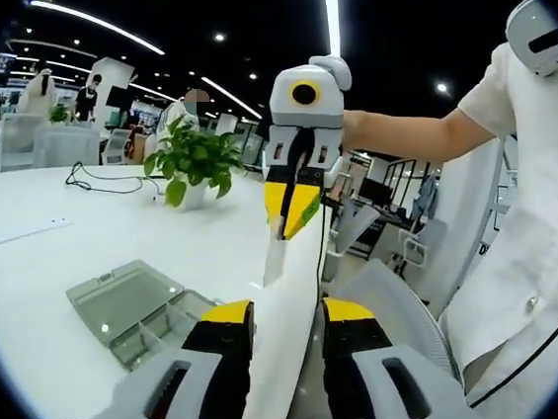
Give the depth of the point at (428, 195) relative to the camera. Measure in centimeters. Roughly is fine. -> 230
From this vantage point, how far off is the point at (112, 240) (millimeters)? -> 344
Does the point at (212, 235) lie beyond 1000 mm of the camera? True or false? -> false
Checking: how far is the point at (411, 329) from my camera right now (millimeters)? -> 184
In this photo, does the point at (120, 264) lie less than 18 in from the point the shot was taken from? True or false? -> true
